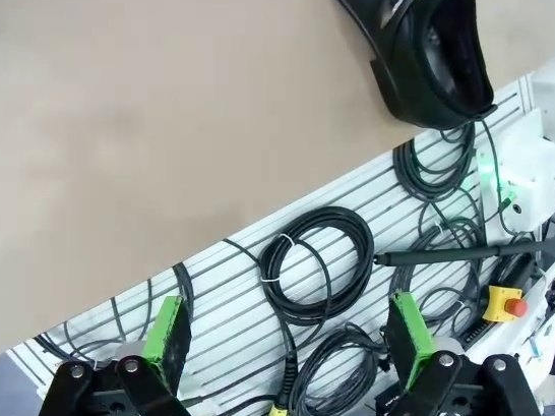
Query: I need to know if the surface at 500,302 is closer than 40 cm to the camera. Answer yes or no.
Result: No.
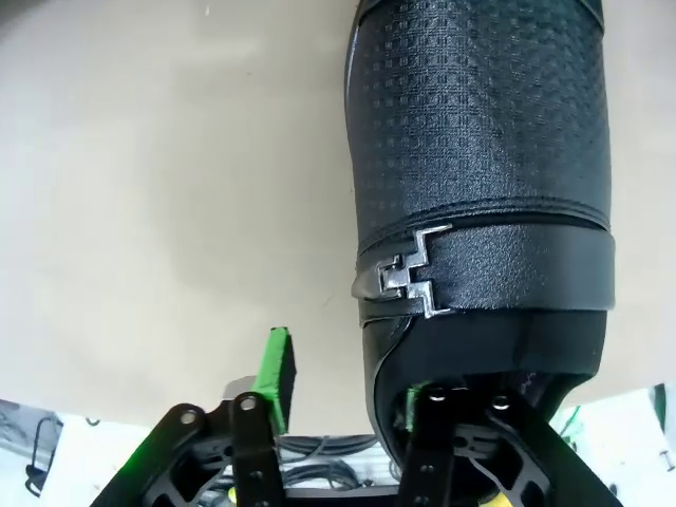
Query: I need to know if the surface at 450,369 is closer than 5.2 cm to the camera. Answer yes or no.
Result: No.
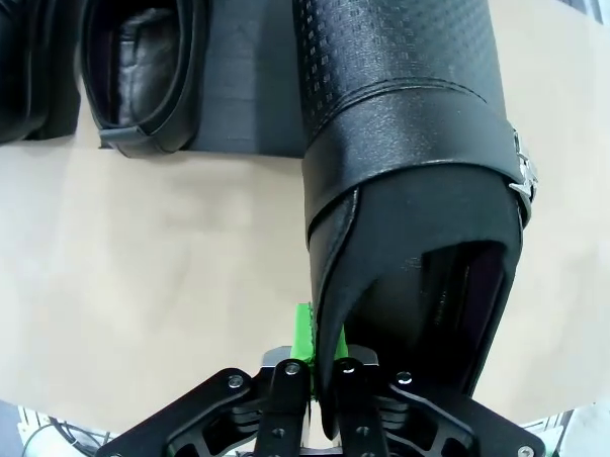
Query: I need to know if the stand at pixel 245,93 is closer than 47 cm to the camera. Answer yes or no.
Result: Yes.
